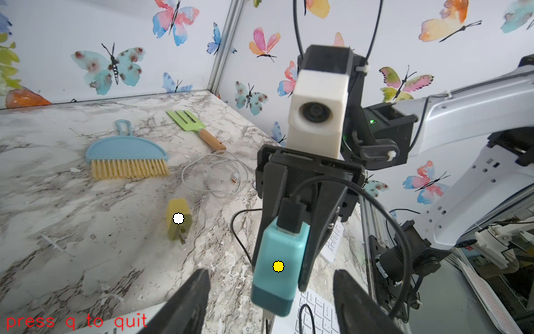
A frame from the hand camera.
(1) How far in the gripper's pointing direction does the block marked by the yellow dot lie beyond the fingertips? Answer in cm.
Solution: 0.6 centimeters.
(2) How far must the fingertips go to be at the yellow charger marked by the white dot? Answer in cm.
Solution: 22.8 centimeters.
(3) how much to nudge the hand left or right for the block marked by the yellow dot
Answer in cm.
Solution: Right 0.5 centimeters.
